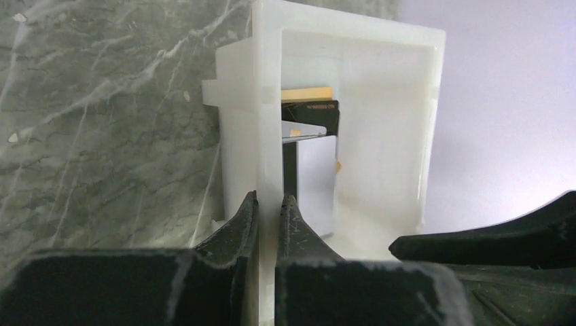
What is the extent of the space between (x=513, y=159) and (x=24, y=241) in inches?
23.68

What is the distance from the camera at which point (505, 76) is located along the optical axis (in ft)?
1.537

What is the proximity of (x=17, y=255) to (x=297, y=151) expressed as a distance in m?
0.148

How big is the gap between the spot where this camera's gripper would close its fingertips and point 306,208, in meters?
0.070

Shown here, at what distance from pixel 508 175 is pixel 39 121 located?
1.965 feet

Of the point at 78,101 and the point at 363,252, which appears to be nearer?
the point at 78,101

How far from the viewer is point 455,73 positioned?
0.506 metres

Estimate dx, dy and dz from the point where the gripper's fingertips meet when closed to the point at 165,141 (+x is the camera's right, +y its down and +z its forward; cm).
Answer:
(-6.0, -3.0, 0.8)

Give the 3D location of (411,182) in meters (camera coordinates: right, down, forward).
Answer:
(0.083, 0.012, 0.196)

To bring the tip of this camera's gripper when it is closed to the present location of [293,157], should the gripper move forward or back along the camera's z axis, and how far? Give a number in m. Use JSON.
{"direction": "forward", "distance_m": 0.049}

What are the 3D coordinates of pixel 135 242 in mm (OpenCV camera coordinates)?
(-78, 40, 151)

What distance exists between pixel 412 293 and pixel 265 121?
9.3cm

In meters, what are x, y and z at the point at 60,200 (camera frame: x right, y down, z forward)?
(-0.094, 0.015, 0.121)

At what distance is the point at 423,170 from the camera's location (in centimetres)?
18.9

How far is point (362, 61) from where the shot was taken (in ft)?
0.675

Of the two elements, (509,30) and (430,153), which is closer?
(430,153)

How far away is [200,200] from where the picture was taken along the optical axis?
0.183 metres

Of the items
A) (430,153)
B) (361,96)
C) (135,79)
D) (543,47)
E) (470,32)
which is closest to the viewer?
(135,79)

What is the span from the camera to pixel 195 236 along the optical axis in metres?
0.184

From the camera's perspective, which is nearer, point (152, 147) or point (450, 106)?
point (152, 147)

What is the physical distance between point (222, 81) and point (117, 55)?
51 mm

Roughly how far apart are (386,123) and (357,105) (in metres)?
0.027

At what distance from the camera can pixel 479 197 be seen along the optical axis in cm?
51.5

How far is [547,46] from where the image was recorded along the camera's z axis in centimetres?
43.6

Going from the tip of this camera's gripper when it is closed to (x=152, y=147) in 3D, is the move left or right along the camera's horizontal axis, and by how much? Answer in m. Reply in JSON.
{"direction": "left", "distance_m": 0.064}

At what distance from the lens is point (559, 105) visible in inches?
17.24

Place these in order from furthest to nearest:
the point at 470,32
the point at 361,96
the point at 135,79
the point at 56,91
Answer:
the point at 470,32 > the point at 361,96 > the point at 135,79 > the point at 56,91
